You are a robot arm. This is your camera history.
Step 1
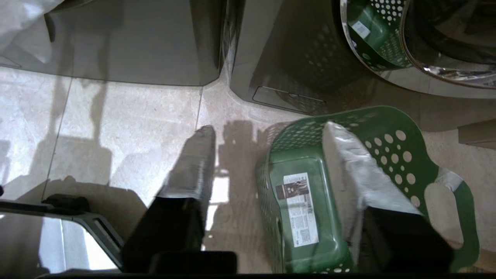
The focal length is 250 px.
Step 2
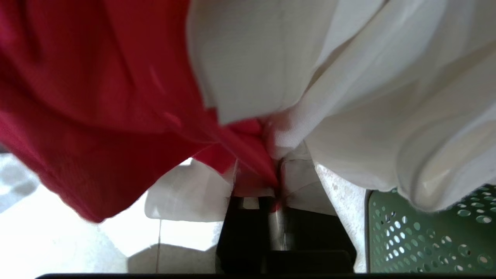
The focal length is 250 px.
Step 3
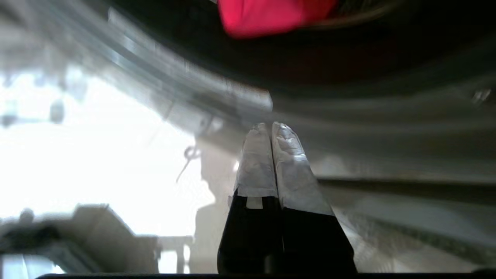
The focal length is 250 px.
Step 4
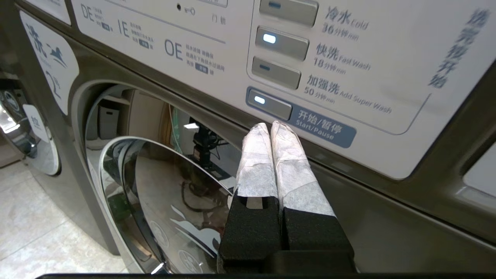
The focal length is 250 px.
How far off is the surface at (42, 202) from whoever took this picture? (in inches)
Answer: The surface at (42, 202) sits about 42.1 inches away.
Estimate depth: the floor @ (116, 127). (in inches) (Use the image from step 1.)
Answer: Somewhere near 25.1 inches.
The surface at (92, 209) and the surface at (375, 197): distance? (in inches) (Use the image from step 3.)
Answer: Close to 24.2 inches.
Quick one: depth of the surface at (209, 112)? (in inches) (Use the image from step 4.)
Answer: The surface at (209, 112) sits about 6.7 inches away.
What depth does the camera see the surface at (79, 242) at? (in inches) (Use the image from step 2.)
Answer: The surface at (79, 242) sits about 17.1 inches away.
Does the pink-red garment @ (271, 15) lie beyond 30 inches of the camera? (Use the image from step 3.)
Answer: no
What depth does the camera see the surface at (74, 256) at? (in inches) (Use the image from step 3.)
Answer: Somewhere near 16.0 inches.
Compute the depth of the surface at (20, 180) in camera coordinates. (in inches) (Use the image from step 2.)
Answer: Roughly 15.5 inches.
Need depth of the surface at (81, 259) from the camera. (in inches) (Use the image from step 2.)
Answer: 17.4 inches, roughly.
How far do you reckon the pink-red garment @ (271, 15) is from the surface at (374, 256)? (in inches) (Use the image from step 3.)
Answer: About 27.6 inches.
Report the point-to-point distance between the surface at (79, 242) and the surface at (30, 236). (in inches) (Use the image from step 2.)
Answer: Looks like 2.8 inches.
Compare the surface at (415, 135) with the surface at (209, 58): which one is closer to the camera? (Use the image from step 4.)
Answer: The surface at (415, 135), I think.
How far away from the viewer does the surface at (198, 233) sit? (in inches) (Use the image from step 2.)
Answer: I'd say 20.1 inches.
